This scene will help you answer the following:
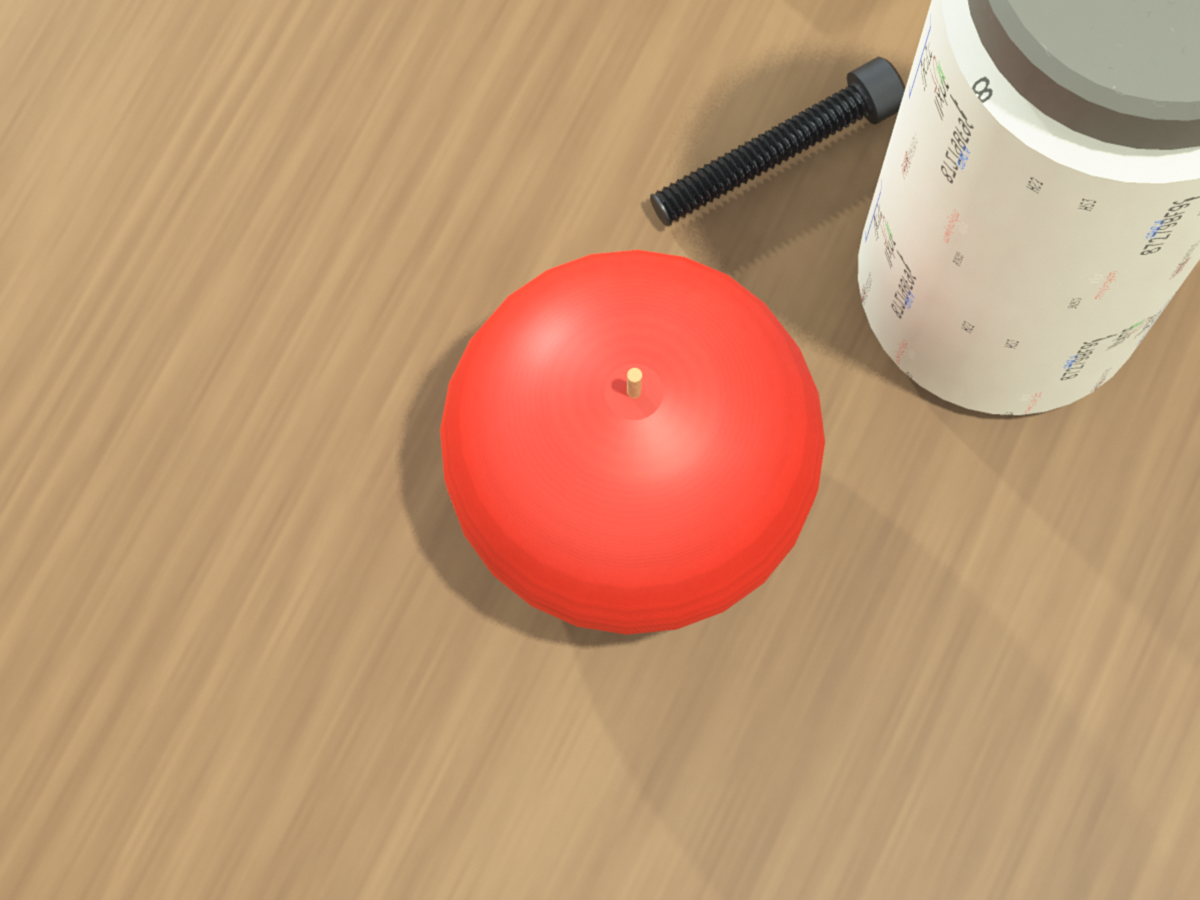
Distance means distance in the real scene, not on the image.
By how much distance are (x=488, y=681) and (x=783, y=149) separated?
12.6 centimetres

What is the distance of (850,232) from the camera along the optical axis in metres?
0.491

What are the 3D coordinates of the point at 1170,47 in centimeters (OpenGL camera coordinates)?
(8.2, 5.8, -33.6)

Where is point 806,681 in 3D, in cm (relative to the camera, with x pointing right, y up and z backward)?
(4.1, -4.6, -46.6)

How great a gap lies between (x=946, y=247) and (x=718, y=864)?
0.131 meters

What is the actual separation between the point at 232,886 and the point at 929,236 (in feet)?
0.604

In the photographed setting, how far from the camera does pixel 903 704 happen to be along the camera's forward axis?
0.464 metres

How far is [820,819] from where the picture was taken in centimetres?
45.8

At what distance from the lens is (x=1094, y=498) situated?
47.5cm

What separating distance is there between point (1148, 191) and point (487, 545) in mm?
140

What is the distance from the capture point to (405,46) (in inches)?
19.77

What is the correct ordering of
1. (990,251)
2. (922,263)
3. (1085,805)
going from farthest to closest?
(1085,805)
(922,263)
(990,251)

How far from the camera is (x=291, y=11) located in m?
0.504

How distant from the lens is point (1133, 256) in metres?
0.384

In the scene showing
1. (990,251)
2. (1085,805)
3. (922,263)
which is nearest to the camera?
(990,251)

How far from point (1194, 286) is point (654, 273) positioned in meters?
0.129

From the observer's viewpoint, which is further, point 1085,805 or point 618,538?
point 1085,805

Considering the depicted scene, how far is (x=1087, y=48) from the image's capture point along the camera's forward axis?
13.23 inches

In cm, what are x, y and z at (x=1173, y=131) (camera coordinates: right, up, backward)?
(8.3, 4.6, -33.9)

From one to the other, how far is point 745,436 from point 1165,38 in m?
0.112

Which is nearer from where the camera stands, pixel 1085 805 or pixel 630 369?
pixel 630 369

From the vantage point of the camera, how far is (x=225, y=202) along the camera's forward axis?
0.493m

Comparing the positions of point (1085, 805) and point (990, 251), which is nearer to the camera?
point (990, 251)
